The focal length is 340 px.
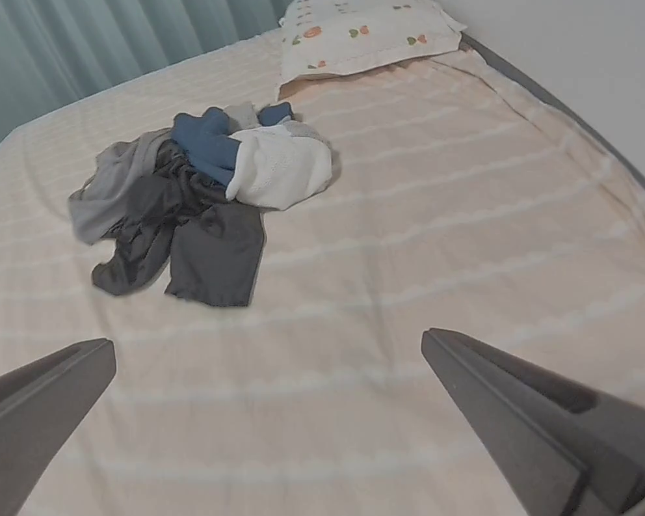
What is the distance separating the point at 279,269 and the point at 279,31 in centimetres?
104.8

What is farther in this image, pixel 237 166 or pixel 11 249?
pixel 11 249

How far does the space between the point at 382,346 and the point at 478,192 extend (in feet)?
0.77

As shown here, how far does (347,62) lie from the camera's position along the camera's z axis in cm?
65.0

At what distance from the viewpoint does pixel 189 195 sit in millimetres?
467

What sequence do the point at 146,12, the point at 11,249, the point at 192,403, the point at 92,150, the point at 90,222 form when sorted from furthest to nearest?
the point at 146,12 → the point at 92,150 → the point at 11,249 → the point at 90,222 → the point at 192,403

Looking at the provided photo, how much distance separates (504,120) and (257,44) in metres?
0.89

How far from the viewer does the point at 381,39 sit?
63.2 centimetres

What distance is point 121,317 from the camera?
0.41 m

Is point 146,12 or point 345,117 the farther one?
point 146,12

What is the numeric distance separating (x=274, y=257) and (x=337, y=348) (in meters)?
0.14

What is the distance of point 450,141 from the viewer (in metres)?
0.49

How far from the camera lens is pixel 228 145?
1.487 ft

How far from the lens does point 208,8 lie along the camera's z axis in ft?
3.97

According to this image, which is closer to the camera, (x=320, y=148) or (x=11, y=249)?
(x=320, y=148)

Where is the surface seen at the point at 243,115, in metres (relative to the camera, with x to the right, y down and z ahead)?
(-0.136, -0.248, 0.544)

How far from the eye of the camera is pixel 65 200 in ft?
2.02

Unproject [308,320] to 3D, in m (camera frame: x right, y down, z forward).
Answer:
(-0.014, 0.066, 0.363)

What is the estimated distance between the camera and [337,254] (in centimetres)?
40.8

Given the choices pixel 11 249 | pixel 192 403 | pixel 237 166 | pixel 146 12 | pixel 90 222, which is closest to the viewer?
pixel 192 403

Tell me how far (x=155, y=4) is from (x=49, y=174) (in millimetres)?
1047

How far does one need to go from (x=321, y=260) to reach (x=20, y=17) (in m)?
2.04

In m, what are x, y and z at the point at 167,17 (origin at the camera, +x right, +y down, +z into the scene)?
(-0.714, -1.114, 1.206)
